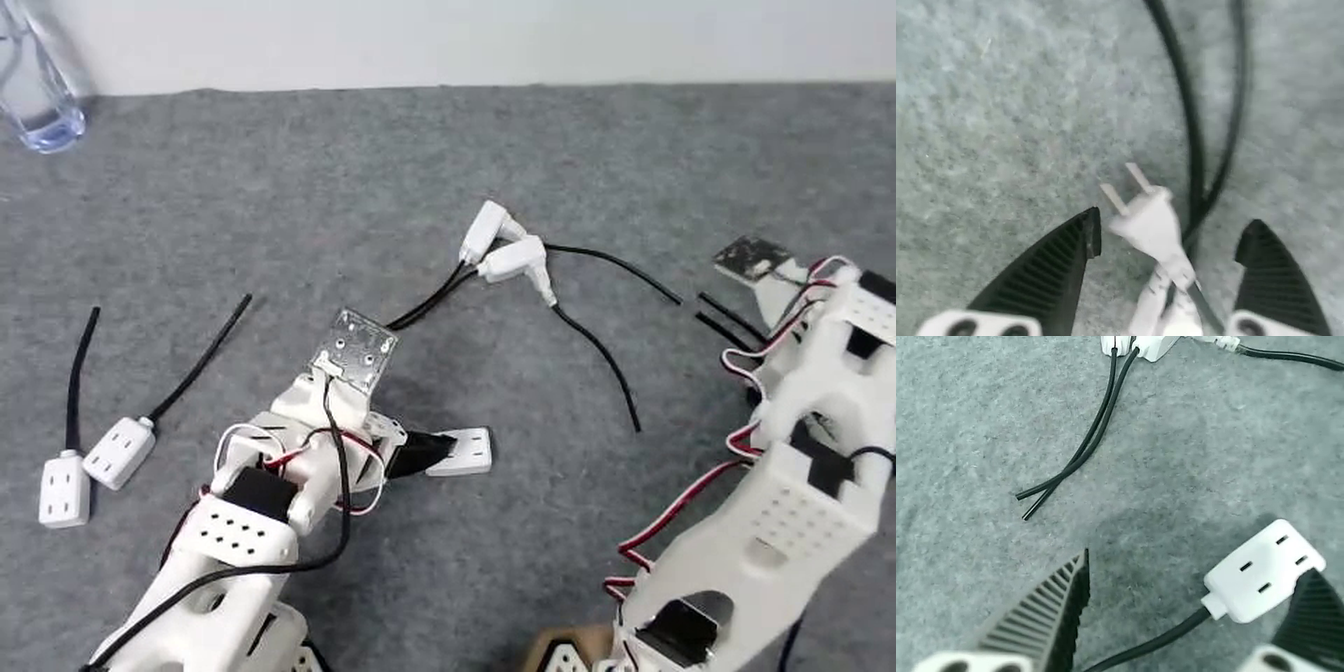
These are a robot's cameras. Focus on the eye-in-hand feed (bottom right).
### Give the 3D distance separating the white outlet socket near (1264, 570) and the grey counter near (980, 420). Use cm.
20.4 centimetres

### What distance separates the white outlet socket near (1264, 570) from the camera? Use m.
0.148 metres

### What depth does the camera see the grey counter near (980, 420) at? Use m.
0.225 metres

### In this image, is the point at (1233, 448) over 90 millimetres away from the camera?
yes

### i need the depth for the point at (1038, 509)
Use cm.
19.5 centimetres

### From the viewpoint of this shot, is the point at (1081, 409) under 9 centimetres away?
no

